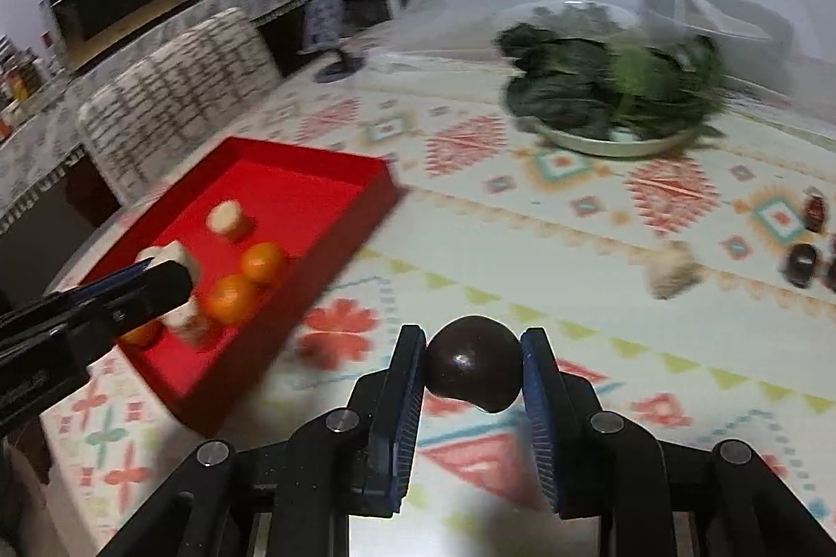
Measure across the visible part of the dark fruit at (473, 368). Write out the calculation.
True size ≈ 2.4 cm
Endpoints: (463, 402), (489, 318)
Size in pixels = √((489 - 463)² + (402 - 318)²) = 88 px
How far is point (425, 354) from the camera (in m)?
0.11
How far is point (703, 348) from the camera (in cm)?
20.7
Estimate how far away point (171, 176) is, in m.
0.45
